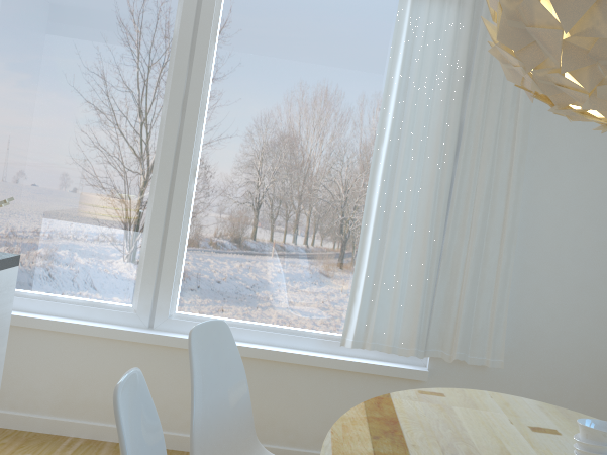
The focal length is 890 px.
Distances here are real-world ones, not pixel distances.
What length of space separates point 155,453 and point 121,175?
8.25 ft

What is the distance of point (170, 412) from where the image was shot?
14.4 feet

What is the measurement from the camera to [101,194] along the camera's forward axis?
4453 mm

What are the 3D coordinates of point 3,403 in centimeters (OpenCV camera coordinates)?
(-141, 83, 442)

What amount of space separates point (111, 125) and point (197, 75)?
486 millimetres

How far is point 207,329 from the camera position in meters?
2.77

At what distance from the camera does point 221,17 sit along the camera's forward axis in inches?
173

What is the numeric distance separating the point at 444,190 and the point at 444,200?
0.05m

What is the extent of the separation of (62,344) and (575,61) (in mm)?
3210

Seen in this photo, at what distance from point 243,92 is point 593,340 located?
83.3 inches

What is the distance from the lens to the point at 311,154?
4.42 metres

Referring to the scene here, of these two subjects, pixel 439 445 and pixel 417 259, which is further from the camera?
pixel 417 259

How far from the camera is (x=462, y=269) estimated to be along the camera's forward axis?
4256 mm

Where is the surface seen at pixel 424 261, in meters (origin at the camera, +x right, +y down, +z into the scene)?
(0.57, 0.16, 4.22)

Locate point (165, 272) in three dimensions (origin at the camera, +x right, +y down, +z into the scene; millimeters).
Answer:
(-668, 216, 4433)

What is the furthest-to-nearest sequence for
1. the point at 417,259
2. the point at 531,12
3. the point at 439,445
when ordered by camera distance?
1. the point at 417,259
2. the point at 439,445
3. the point at 531,12

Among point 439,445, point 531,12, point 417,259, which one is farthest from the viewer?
point 417,259

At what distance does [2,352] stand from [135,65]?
167 centimetres

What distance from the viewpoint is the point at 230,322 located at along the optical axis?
14.6 feet

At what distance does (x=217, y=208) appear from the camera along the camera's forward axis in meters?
4.45

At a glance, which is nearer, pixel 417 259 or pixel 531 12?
pixel 531 12

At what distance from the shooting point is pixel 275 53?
4.40 meters
